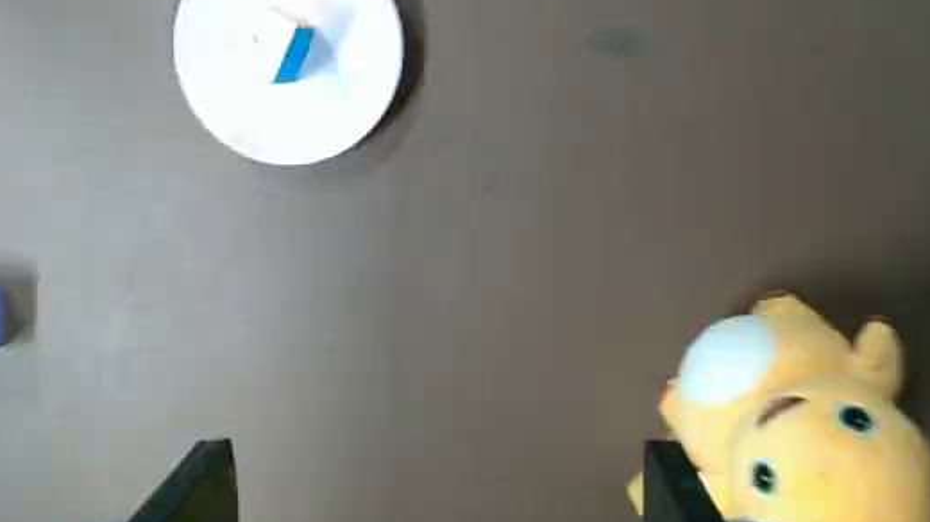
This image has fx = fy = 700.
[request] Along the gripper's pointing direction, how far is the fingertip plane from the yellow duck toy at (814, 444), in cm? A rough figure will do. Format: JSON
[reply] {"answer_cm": 21}
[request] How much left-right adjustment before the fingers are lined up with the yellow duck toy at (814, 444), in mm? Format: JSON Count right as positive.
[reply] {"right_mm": 188}
